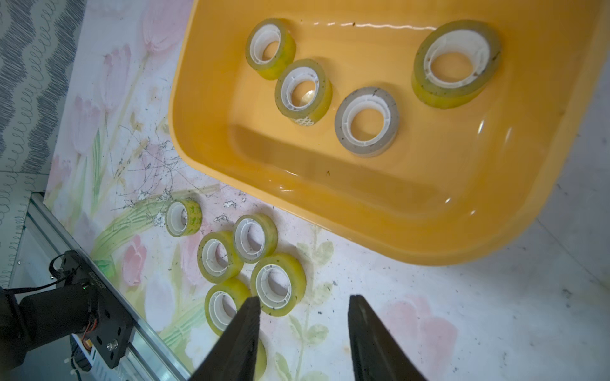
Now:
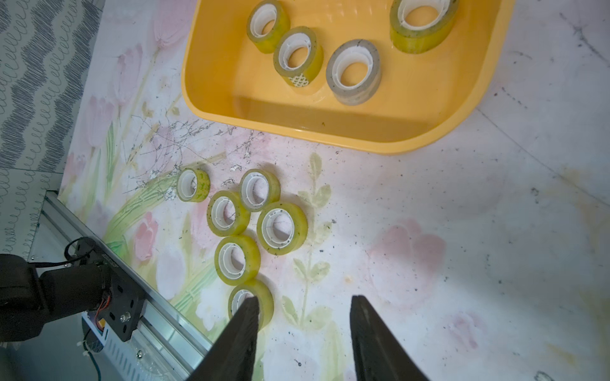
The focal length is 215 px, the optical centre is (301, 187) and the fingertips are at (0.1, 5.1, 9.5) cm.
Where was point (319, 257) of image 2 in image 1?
[317, 319]
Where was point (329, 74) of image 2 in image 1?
[338, 123]
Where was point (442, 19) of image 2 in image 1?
[477, 79]
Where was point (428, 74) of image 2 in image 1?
[454, 134]
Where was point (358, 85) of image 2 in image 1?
[371, 142]
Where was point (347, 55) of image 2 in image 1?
[361, 102]
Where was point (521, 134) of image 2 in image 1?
[557, 226]
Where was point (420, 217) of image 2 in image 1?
[431, 296]
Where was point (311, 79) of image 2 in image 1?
[317, 119]
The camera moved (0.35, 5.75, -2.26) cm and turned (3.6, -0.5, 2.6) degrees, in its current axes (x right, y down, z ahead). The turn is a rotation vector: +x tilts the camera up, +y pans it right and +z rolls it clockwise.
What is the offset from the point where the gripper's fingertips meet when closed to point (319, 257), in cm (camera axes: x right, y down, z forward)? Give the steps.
Same point in image 1: (317, 319)
Lens distortion: small
With the camera's turn undone = (317, 319) rotated by (-3.6, 0.5, -2.6) degrees = (326, 338)
Disparity in y = 338 − 257 = 81 px
Pixels from centre = 338 − 187 = 151 px
Depth = (focal length × move down − pixels from centre × move ahead) / disparity = (215 × 5.75 − 151 × (-2.26)) / 81 = (1236.25 − (-341.26)) / 81 = 1577.51 / 81 = 19.5 cm
Right of the camera ≈ 1.7 cm
Down from the camera ≈ 5.9 cm
Offset = (right, down, depth) − fingertips = (1.7, 5.9, 19.5) − (0.1, 5.1, 9.5) = (1.6, 0.8, 10.0) cm
Between the fingers? no
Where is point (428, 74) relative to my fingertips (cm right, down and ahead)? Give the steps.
Same point in image 1: (454, 134)
Lens distortion: small
With the camera's turn undone = (454, 134) rotated by (-3.6, 0.5, -2.6) degrees = (452, 141)
Disparity in y = 141 − 74 = 67 px
Pixels from centre = 141 − 187 = -46 px
Depth = (focal length × move down − pixels from centre × move ahead) / disparity = (215 × 5.75 − (-46) × (-2.26)) / 67 = (1236.25 − 103.96) / 67 = 1132.29 / 67 = 16.9 cm
Right of the camera ≈ 10.0 cm
Down from the camera ≈ -8.4 cm
Offset = (right, down, depth) − fingertips = (10.0, -8.4, 16.9) − (0.1, 5.1, 9.5) = (9.9, -13.5, 7.4) cm
Between the fingers? no
